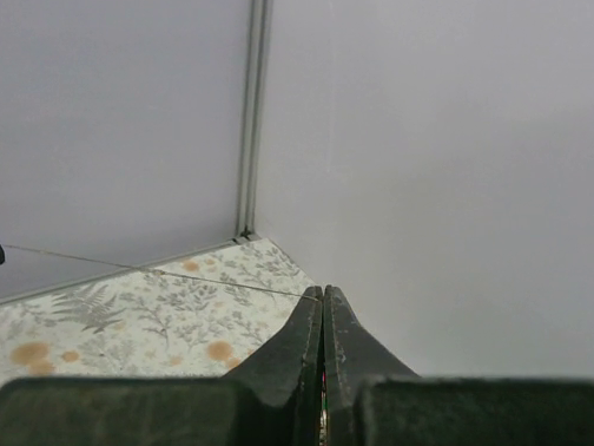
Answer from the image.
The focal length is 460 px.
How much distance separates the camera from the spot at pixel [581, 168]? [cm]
Looks like 45.1 cm.
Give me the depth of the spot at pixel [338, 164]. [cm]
About 76.1 cm from the camera.
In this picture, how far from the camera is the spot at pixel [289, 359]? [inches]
Somewhere near 3.4 in.
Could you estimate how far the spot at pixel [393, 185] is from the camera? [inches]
26.4 in or so.
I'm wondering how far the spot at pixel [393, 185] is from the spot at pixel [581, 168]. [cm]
Best guess: 26.6 cm.
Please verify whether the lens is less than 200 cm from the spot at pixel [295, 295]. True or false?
True.
